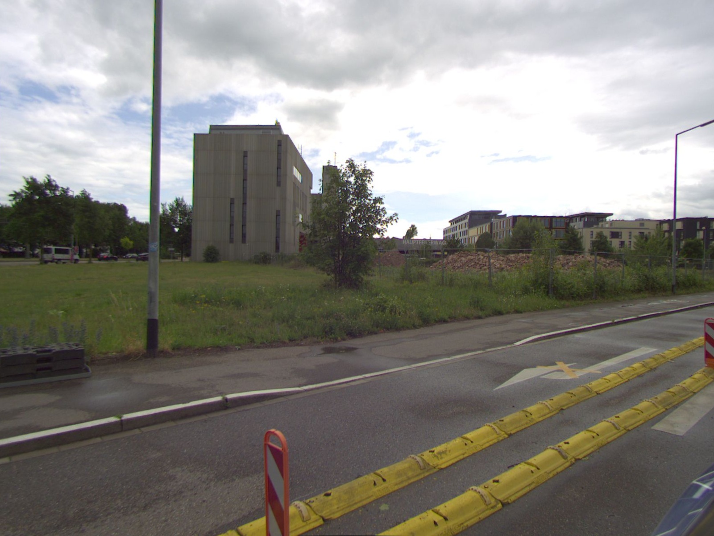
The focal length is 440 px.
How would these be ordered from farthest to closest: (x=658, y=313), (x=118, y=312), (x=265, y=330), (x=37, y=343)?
(x=658, y=313)
(x=118, y=312)
(x=265, y=330)
(x=37, y=343)

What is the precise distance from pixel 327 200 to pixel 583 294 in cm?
1085

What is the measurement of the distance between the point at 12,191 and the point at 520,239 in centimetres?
7048

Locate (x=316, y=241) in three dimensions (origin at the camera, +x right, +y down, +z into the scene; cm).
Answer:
(-170, -107, 1854)

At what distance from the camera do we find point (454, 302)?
12844 millimetres

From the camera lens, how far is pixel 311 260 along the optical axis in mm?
17931

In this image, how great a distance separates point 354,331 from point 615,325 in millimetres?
7088

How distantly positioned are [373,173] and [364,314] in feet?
33.5

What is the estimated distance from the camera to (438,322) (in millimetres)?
10543

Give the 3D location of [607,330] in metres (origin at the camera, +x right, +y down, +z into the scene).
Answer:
(5.87, 1.41, 10.50)

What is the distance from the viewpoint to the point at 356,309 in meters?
9.95

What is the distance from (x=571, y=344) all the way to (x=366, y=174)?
11121 mm

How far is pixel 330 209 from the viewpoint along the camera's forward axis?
17892 millimetres

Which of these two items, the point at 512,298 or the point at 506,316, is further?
the point at 512,298

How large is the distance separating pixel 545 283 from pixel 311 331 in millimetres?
10933

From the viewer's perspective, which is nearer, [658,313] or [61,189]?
[658,313]

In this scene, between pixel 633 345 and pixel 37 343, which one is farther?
pixel 633 345

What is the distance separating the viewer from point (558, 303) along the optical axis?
14964mm

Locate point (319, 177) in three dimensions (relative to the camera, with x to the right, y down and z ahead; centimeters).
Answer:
(-159, -368, 1881)

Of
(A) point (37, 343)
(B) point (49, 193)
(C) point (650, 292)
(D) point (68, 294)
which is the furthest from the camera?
(B) point (49, 193)

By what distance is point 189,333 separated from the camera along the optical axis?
7775 millimetres

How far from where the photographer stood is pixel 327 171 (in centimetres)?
1872

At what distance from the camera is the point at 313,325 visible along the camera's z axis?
347 inches
